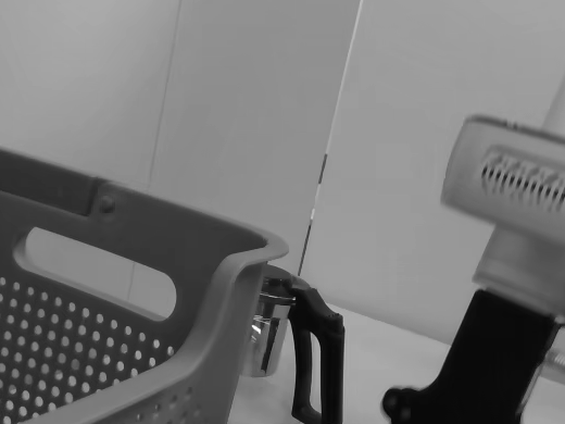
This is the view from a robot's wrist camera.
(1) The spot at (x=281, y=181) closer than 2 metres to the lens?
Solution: Yes.
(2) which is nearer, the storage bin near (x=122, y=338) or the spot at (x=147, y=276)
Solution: storage bin near (x=122, y=338)
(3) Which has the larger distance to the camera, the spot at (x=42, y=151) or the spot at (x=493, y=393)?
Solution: spot at (x=42, y=151)
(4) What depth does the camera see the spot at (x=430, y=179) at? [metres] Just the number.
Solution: 0.858
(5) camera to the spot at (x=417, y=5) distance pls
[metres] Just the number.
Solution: 0.841
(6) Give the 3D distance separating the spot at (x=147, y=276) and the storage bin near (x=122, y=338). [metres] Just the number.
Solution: 0.275
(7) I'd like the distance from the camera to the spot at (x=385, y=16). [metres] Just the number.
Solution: 0.859
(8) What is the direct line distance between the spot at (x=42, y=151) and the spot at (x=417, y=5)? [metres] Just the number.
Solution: 0.537
